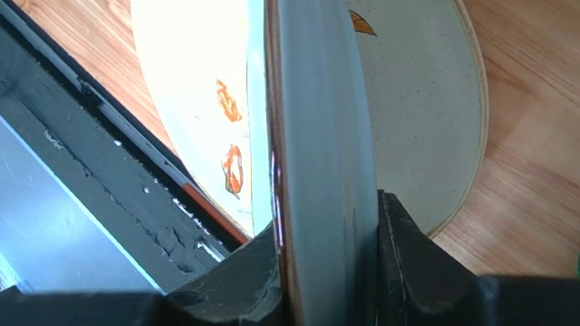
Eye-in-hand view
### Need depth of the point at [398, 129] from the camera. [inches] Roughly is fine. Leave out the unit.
8

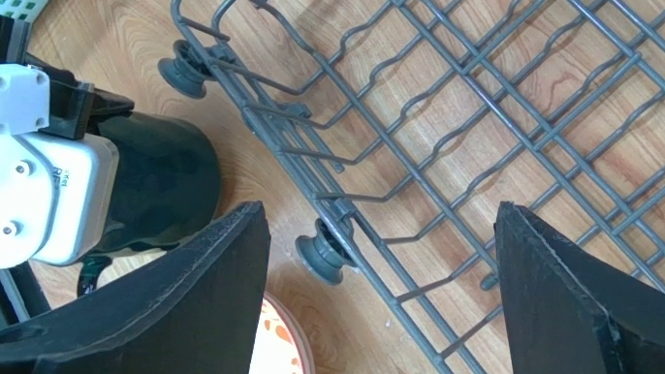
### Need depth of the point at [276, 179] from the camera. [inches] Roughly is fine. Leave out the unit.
16

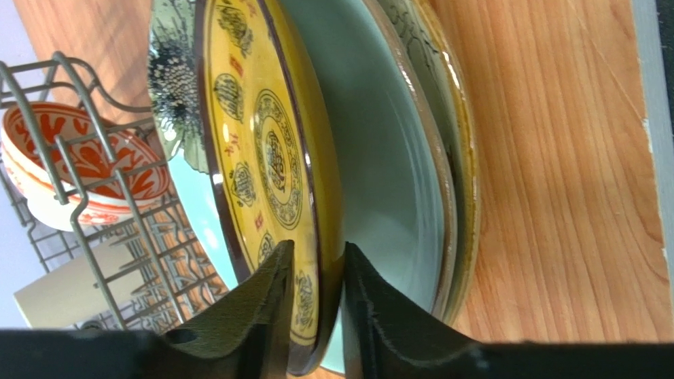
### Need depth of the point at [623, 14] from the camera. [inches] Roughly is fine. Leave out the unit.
4

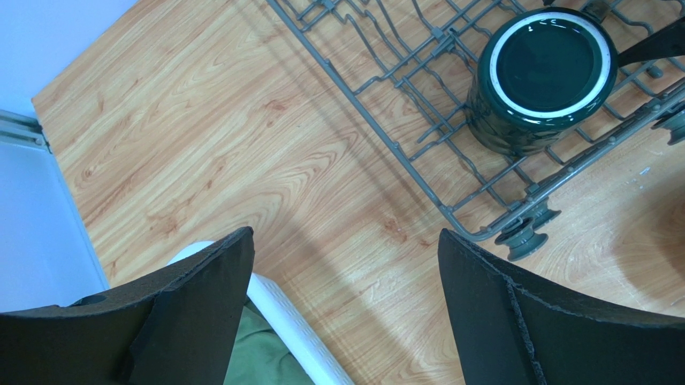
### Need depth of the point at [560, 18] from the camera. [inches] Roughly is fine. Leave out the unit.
9

